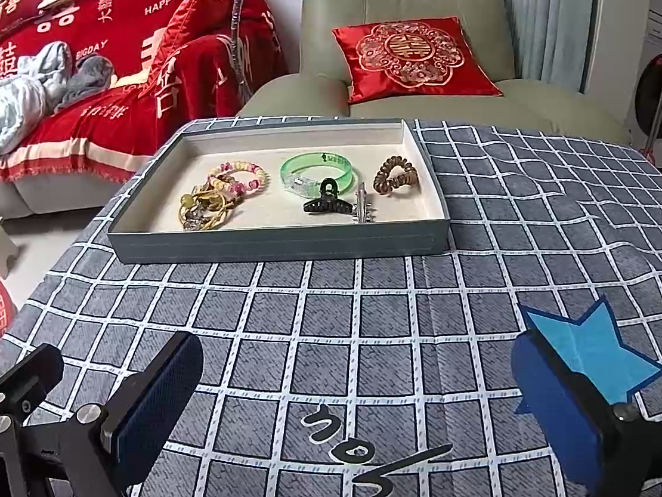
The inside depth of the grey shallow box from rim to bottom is 3 cm.
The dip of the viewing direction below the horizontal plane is 41 deg.
